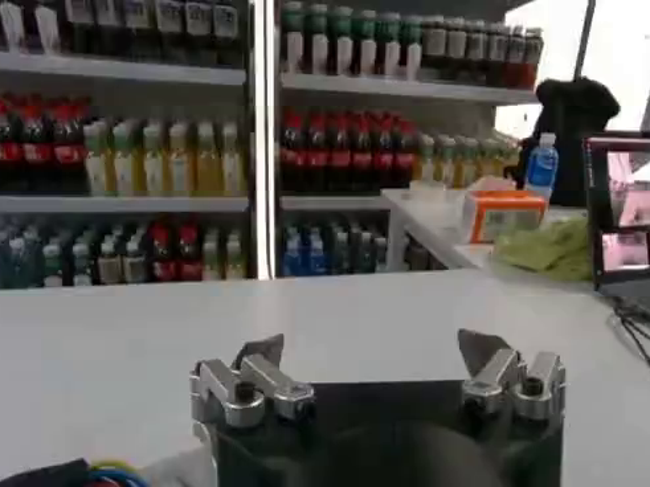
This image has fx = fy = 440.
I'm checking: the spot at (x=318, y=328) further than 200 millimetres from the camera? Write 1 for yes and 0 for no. 1
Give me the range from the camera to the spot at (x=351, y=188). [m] About 1.418 metres.
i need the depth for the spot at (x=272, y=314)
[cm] About 54.6 centimetres.
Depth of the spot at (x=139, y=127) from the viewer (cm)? About 132.8 centimetres.
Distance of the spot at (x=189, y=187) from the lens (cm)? About 132.5 centimetres.
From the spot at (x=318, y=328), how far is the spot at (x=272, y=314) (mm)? About 65 millimetres.
